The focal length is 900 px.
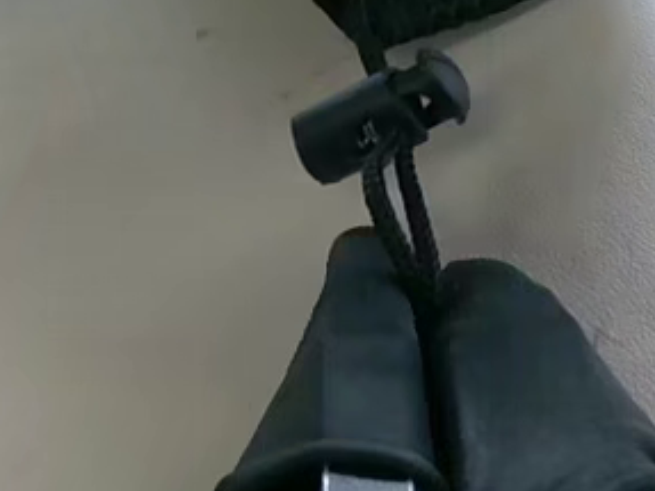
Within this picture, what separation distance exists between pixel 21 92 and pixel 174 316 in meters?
0.050

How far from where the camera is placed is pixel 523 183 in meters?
0.117

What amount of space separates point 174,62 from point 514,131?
0.167 feet

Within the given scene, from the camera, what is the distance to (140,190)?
0.400 feet

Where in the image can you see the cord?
(402, 202)

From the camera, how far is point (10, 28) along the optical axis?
145mm

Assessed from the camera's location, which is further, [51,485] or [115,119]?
[115,119]

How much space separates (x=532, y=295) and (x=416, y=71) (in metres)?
0.025

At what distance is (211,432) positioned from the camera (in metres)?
0.103

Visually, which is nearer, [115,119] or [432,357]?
[432,357]

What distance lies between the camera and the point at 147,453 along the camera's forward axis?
0.340 ft

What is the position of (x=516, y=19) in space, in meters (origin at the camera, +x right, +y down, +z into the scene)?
(0.028, -0.033, 0.132)

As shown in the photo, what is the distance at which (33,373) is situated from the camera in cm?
11.2

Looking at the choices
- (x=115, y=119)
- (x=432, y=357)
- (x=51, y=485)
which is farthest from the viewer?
(x=115, y=119)

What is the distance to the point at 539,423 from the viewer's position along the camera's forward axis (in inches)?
2.57

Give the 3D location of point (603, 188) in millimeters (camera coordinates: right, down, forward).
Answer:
(36, -7, 115)

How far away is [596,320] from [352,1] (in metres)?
0.047

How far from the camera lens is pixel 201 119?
0.126 metres
